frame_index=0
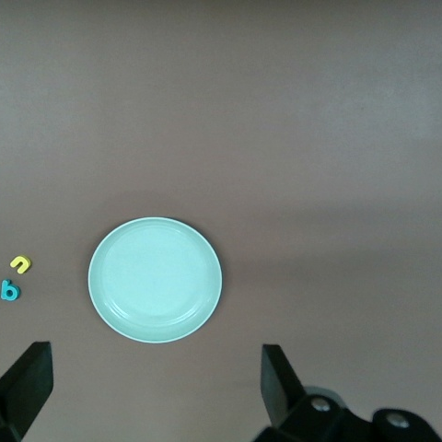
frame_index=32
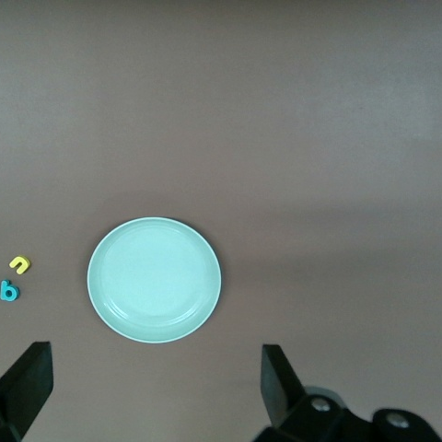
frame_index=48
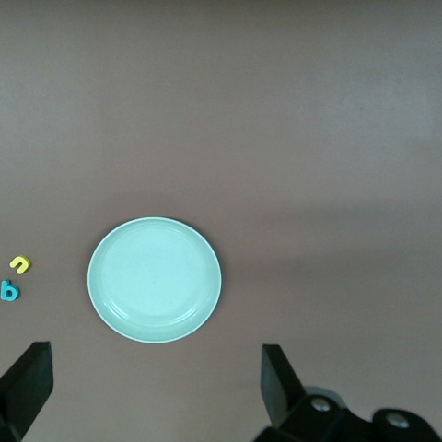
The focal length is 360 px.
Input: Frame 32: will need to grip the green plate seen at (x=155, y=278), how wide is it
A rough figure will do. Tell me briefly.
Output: Width-wise, the green plate seen at (x=155, y=278) comes in at 199mm.
